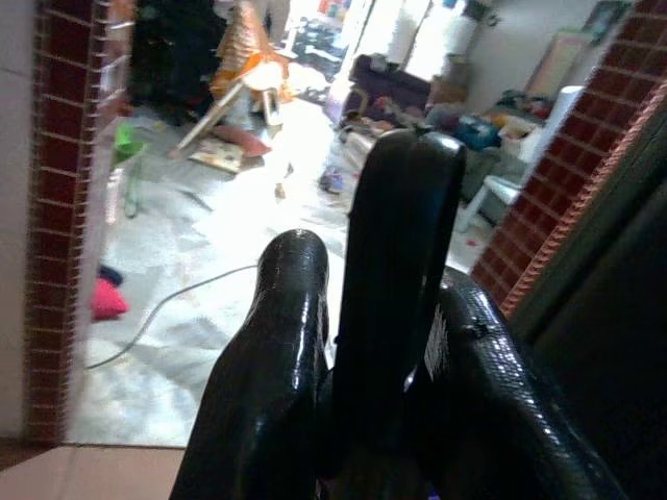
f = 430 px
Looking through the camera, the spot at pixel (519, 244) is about 1046 mm away.
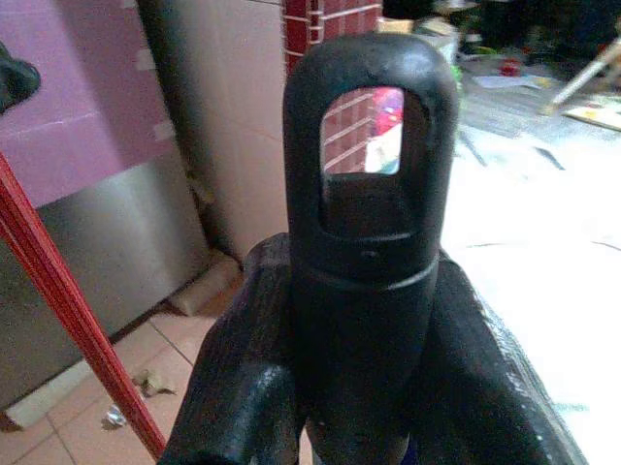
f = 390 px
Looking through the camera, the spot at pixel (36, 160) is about 658 mm away.
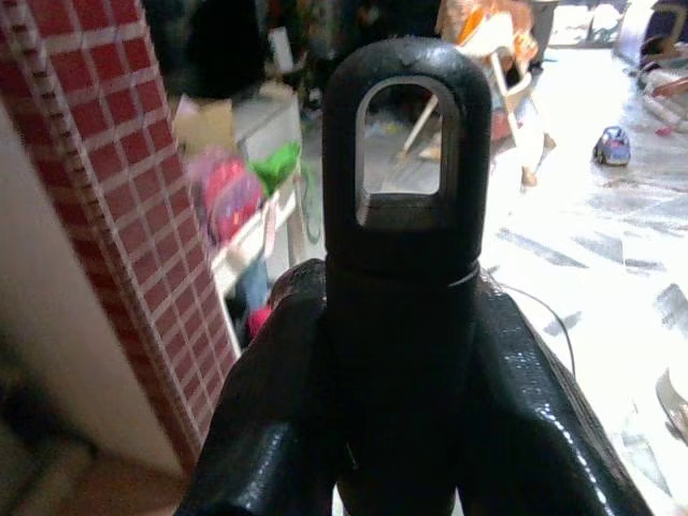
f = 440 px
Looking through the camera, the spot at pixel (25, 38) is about 403 mm away.
